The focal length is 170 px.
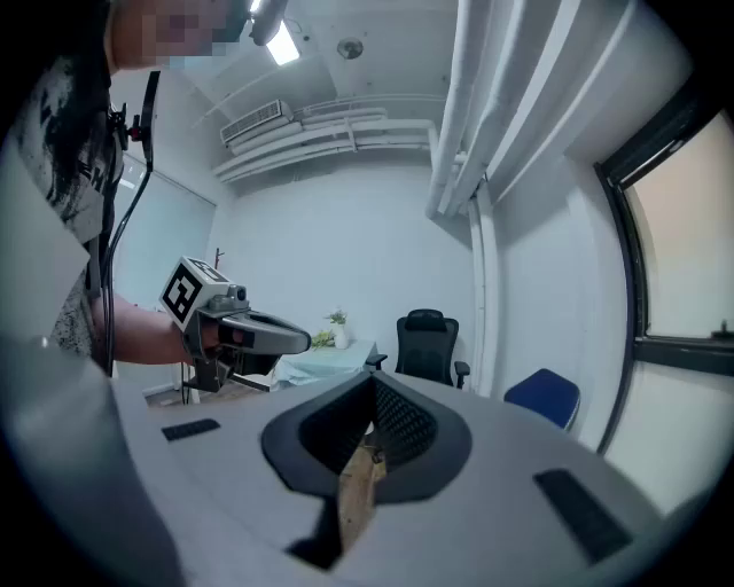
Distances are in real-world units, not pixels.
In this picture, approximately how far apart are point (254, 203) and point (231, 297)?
2668 mm

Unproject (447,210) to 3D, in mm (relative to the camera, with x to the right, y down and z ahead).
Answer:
(756, -771, 1532)

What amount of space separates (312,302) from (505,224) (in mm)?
1897

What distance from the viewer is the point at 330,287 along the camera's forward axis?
1.744m

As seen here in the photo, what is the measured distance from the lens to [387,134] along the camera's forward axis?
1.453 m

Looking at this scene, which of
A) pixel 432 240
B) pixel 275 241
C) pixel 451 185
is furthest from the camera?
pixel 275 241

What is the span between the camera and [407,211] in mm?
1695

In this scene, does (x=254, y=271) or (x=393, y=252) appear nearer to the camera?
(x=393, y=252)

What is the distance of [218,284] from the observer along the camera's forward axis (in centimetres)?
17.6

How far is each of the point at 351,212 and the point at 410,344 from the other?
146.5 cm

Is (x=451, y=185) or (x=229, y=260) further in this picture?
(x=229, y=260)

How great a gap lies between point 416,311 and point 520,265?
871 millimetres

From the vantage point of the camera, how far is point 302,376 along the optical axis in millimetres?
1023

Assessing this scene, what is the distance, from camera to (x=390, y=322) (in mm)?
1625

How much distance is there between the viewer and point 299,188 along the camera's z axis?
1.932 m

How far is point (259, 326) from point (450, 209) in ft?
5.846

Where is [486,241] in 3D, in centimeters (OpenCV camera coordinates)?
(79.7, -32.6, 103.7)

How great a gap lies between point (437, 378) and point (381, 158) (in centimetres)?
239.3

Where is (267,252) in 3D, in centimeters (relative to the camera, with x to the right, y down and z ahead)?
(-126.1, -44.1, 191.1)

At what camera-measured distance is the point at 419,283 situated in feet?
5.310

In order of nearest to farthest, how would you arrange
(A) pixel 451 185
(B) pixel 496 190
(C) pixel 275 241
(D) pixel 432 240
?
1. (B) pixel 496 190
2. (A) pixel 451 185
3. (D) pixel 432 240
4. (C) pixel 275 241

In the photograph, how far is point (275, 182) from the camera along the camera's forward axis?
201.4 cm

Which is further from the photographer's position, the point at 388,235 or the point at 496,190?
the point at 388,235
